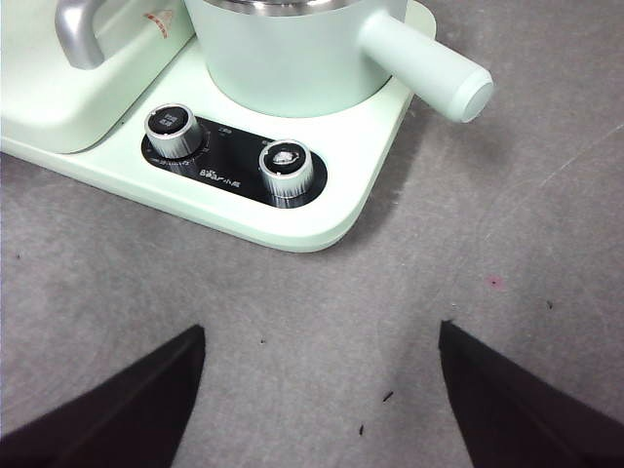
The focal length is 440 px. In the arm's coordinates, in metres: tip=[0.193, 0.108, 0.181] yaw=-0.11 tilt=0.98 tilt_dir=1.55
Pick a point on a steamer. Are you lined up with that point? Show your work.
Steamer: at (293, 58)
Where the gripper would land if lowered straight down: (350, 443)
Gap right in the image ≈ -0.024 m
Gap up in the image ≈ 0.200 m
Image right, in the arm's axes = (cos(yaw), sin(yaw)) = (cos(-0.11), sin(-0.11)) = (0.994, -0.110)
Image up, in the arm's axes = (-sin(yaw), cos(yaw)) = (0.110, 0.994)
Move = gap right × image right + gap up × image up = -0.024 × (0.994, -0.110) + 0.200 × (0.110, 0.994) = (-0.002, 0.201) m
Goal = tip + move = (0.193, 0.108) + (-0.002, 0.201) = (0.191, 0.309) m
Distance to move = √((-0.002)² + 0.201²) = 0.201 m
Lined up (within 0.02 m)? 0.201 ≥ 0.02, so no
